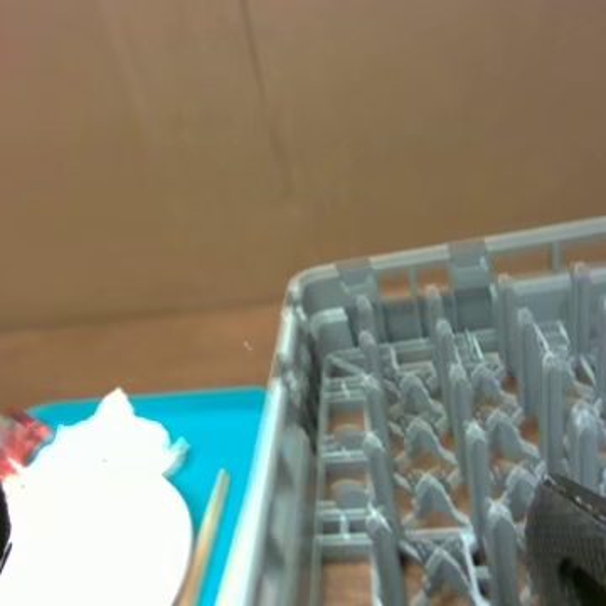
(1) How much further along its pointing direction must the tool tip go to reach the level of the chopstick? Answer in a sentence.
Solution: Along where the gripper points, the separation between its tips and the chopstick is 21.0 cm.
(2) Quick one: is the chopstick leftward of the tool tip?
Solution: yes
